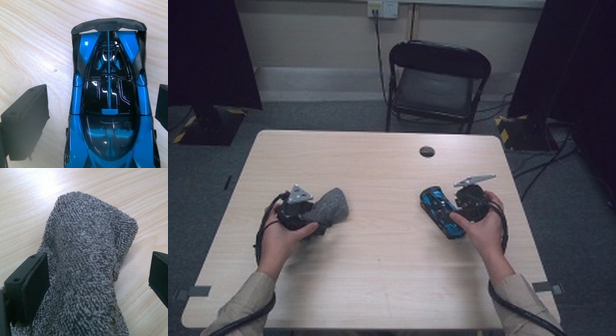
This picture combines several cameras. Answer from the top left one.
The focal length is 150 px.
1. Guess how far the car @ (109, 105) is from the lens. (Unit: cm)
approx. 11.6 centimeters
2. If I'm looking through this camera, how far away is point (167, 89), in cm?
approx. 8.5 centimeters
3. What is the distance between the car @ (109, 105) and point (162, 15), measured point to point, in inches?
approx. 5.4 inches
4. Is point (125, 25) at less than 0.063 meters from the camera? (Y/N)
N
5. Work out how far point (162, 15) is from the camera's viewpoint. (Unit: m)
approx. 0.176 meters
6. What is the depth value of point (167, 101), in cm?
approx. 8.3 centimeters
